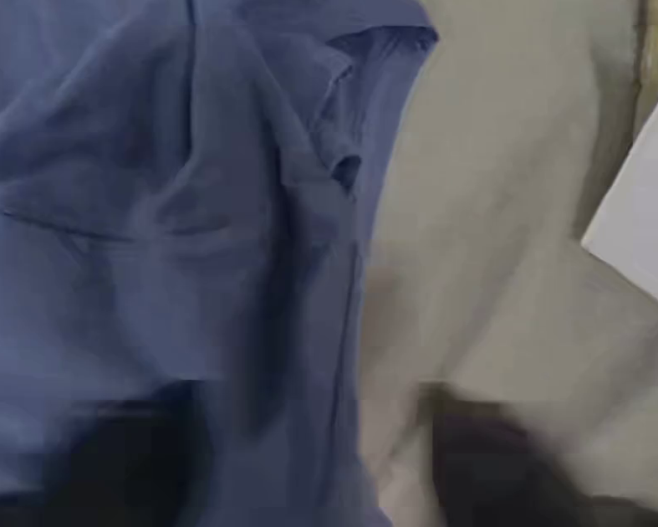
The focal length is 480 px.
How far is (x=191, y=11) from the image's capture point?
202 millimetres

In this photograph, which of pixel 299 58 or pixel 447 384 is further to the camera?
pixel 299 58

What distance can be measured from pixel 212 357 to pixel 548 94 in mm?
164

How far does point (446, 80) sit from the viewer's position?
0.17 metres

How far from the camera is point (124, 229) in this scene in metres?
0.19

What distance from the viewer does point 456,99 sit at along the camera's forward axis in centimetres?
16.7

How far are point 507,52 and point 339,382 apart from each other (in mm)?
145

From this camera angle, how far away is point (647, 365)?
147 mm

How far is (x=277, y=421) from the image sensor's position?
0.17 metres

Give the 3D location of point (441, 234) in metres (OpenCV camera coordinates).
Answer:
(0.038, -0.009, 0.159)

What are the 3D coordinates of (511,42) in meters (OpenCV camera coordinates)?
(0.076, -0.088, 0.170)

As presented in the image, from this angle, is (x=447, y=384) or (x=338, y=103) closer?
(x=447, y=384)

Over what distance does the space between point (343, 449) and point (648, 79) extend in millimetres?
192

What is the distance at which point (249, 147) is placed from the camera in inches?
7.58

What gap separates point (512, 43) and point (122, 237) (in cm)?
18.2

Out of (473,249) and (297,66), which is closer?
(473,249)

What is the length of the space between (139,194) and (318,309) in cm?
9.2

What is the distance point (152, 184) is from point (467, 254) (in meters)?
0.13

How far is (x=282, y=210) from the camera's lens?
0.19 m

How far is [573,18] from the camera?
0.562ft

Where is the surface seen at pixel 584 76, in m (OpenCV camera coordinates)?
(0.106, -0.073, 0.166)
